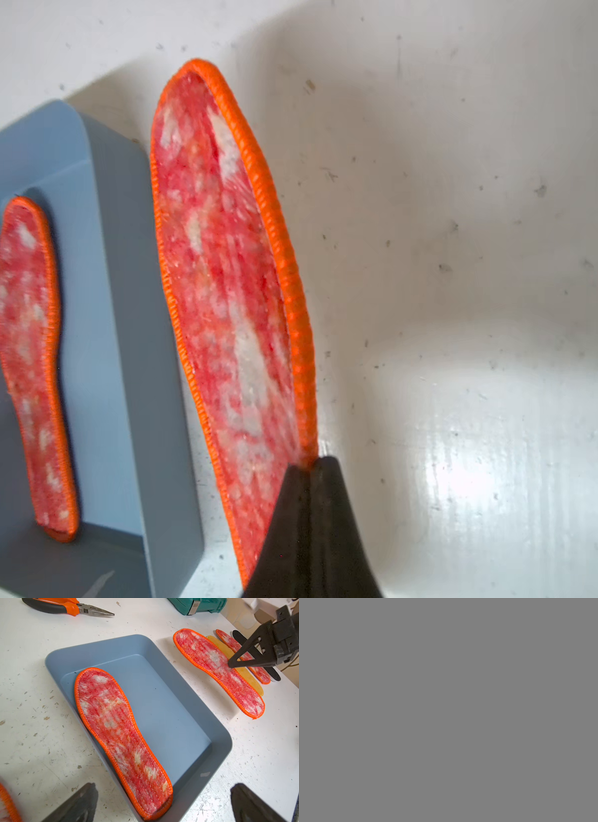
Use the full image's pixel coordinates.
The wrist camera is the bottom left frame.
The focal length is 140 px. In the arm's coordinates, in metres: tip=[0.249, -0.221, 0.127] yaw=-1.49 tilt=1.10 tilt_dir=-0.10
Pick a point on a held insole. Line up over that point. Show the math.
Held insole: at (215, 672)
Spot straight below the gripper: (138, 800)
Error right in the image ~ 0.131 m
Error up in the image ~ 0.215 m
Image right, in the arm's axes = (cos(yaw), sin(yaw)) = (cos(-1.49), sin(-1.49)) = (0.081, -0.997)
Image up, in the arm's axes = (-sin(yaw), cos(yaw)) = (0.997, 0.081)
Move = error right * image right + error up * image up = 0.131 * (0.081, -0.997) + 0.215 * (0.997, 0.081) = (0.225, -0.113) m
Goal = tip + move = (0.249, -0.221) + (0.225, -0.113) = (0.474, -0.334) m
Length of the move = sqrt(0.225**2 + (-0.113)**2) = 0.252 m
Already lined up (within 0.02 m)? 0.252 >= 0.02, so no
